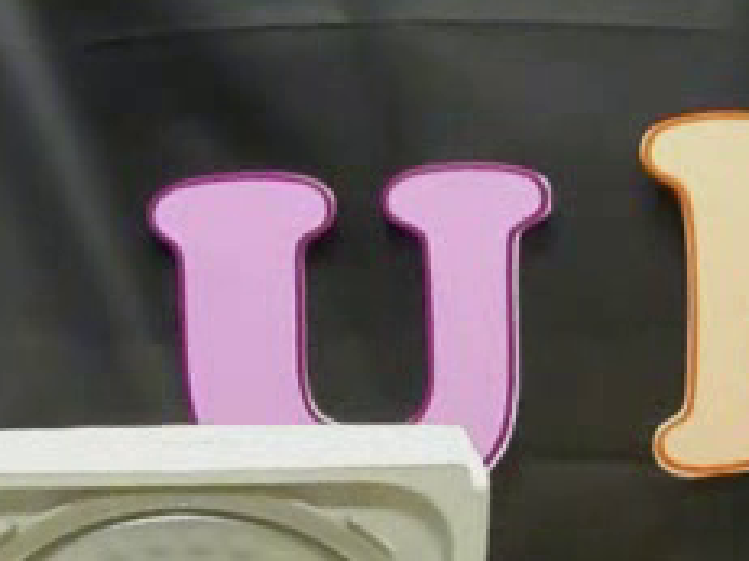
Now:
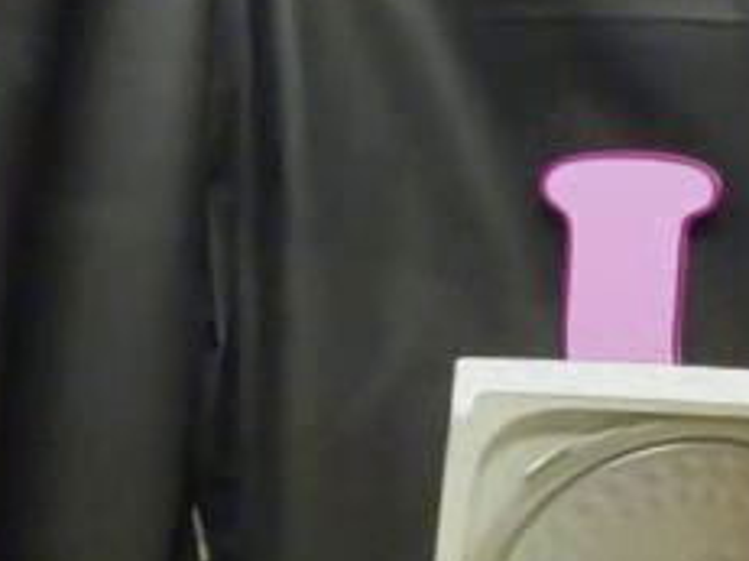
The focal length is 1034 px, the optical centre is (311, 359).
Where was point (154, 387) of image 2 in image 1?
out of view
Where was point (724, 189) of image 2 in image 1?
[339, 205]
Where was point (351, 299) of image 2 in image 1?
out of view
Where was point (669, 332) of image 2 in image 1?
[292, 362]
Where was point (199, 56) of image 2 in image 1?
out of view
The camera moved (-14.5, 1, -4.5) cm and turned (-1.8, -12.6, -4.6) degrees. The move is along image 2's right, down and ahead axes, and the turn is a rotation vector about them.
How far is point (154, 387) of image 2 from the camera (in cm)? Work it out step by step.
Match in image 1: out of view, so can't triangulate
Depth ≈ 77.6 cm
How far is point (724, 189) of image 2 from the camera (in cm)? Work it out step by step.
Match in image 1: (339, 205)
Lens distortion: too large to triangulate
Depth ≈ 78.1 cm
